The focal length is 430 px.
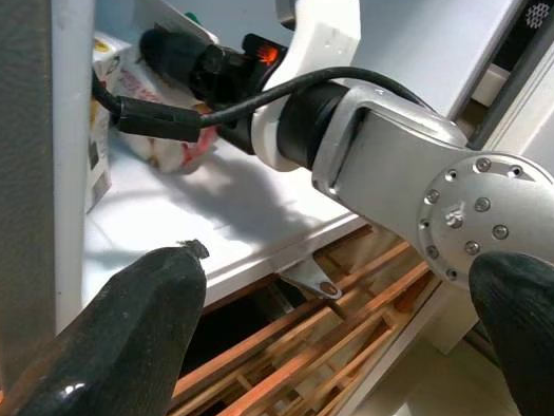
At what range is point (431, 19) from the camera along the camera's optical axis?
0.378 m

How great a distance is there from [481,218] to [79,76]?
138 millimetres

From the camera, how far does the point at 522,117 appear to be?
0.355 m

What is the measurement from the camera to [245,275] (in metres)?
0.273

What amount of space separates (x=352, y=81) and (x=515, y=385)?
163 mm

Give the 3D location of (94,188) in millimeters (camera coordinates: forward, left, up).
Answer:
(249, 104, 11)

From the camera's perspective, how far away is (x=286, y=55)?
0.204 meters

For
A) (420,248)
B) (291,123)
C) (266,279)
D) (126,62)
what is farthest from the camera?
(266,279)

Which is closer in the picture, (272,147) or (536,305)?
(536,305)

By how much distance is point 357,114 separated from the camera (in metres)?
0.182

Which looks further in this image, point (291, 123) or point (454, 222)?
point (291, 123)

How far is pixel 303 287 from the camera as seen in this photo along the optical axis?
1.024ft

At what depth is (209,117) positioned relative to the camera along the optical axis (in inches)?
7.31

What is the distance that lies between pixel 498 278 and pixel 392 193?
0.313 feet

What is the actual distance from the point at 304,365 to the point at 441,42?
0.302m

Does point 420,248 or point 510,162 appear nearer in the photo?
point 510,162

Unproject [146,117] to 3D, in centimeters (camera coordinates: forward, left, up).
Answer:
(17.1, 5.1, 3.5)

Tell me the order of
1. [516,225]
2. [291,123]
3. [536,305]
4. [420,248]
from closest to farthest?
[536,305] → [516,225] → [420,248] → [291,123]

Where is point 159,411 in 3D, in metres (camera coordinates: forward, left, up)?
(0.076, 0.021, -0.036)

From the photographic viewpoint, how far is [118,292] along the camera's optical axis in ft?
0.238

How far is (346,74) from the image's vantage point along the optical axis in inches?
8.09

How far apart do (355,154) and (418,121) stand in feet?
0.099
